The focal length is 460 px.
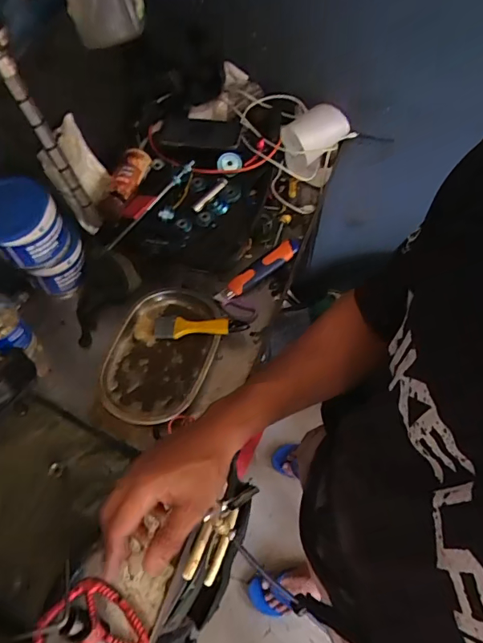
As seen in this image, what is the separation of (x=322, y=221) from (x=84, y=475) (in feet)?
2.595

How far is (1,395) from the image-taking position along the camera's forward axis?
0.665m

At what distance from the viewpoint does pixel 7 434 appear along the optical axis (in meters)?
0.639

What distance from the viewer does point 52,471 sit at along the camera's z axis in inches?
24.18

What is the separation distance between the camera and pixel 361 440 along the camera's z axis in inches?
16.96

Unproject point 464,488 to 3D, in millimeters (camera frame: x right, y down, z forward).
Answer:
(126, 95, 262)

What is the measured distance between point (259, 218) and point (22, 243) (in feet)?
1.256

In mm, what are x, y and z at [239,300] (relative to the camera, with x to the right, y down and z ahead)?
(-3, -35, 751)

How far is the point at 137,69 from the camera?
79.0 centimetres

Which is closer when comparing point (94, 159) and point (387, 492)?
point (387, 492)

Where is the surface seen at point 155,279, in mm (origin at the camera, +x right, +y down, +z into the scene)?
(-140, -68, 748)

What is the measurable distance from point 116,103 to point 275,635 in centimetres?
133.3

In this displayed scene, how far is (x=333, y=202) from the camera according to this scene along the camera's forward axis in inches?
42.78

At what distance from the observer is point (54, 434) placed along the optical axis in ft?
2.101

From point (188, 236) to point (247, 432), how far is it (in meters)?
0.409

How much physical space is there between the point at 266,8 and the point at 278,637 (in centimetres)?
144.2

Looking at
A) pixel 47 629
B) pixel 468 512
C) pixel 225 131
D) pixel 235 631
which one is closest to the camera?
pixel 468 512

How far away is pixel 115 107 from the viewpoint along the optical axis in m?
0.877

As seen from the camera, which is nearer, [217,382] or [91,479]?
[91,479]

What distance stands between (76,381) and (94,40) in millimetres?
548

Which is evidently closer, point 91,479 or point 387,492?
point 387,492

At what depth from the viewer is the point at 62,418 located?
65.8 centimetres

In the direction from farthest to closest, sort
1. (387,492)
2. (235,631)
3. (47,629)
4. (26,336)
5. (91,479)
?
(235,631) → (26,336) → (91,479) → (47,629) → (387,492)
